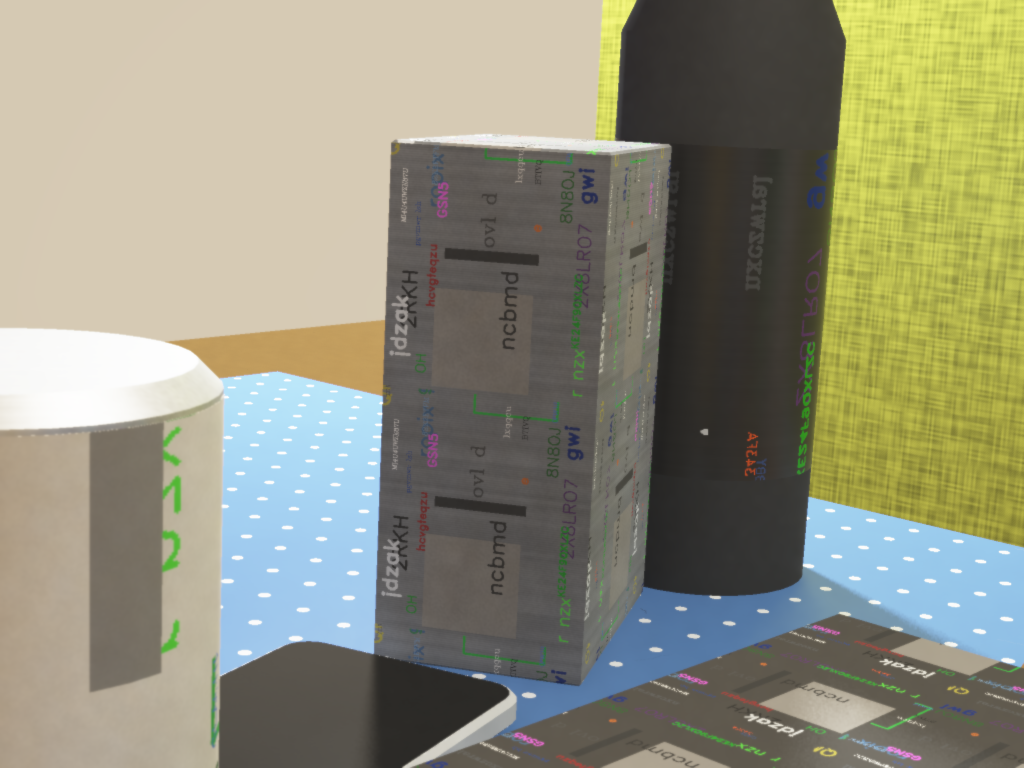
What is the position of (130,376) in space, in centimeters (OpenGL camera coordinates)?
(-5.6, 0.1, -24.0)

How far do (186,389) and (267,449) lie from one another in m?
0.500

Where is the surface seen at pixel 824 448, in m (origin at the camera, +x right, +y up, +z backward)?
(0.195, -0.040, -1.023)

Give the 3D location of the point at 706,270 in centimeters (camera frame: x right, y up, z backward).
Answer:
(6.3, 3.7, -53.5)

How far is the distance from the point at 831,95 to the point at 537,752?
0.278 m

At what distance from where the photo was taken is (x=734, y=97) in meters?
0.525

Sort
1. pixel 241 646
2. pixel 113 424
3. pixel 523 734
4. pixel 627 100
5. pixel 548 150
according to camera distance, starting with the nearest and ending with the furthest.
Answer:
1. pixel 113 424
2. pixel 523 734
3. pixel 548 150
4. pixel 241 646
5. pixel 627 100

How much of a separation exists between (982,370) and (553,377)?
55.9 cm

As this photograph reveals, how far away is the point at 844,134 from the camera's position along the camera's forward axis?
99.1 centimetres

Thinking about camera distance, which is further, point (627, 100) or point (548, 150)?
point (627, 100)

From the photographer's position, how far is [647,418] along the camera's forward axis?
0.530 meters

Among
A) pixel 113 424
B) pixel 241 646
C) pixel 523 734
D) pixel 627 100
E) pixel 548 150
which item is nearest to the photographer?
pixel 113 424

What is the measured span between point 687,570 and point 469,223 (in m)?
0.165

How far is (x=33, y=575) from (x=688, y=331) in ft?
1.120

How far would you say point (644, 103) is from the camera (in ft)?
1.771

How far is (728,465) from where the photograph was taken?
0.546 meters

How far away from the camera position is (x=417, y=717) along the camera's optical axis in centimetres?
41.5

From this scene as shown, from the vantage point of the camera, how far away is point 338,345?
5.562 meters

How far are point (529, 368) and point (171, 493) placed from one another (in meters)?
0.222

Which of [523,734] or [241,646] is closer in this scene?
[523,734]

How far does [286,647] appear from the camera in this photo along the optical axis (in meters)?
0.461

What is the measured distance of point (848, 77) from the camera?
98.5cm
